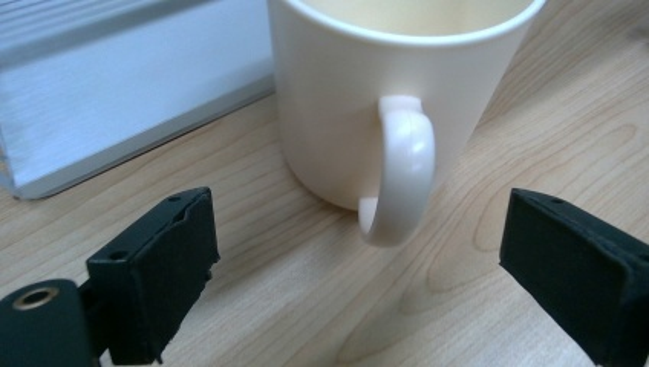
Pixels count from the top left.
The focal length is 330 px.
[request] Which one's further back, the point at (91, 20) or the point at (100, 202)? Answer in a sentence.
[reply] When the point at (91, 20) and the point at (100, 202) are compared by camera distance, the farther is the point at (91, 20).
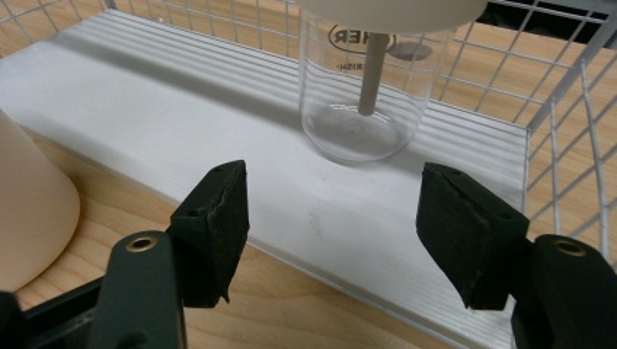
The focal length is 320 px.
[request] Which one's further back, the point at (48, 191) or the point at (57, 34)? Answer in a sentence.
[reply] When the point at (48, 191) and the point at (57, 34) are compared by camera distance, the farther is the point at (57, 34).
